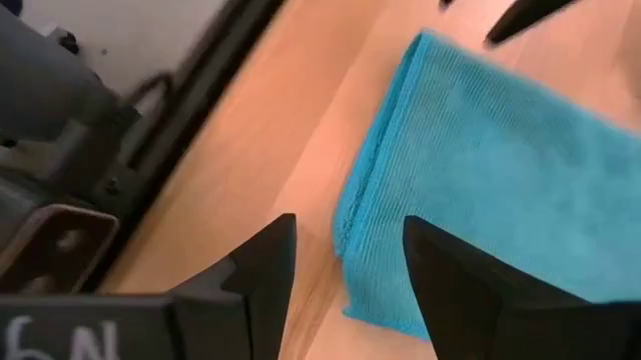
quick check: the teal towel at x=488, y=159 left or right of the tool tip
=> right
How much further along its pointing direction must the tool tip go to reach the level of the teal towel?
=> 7.5 cm
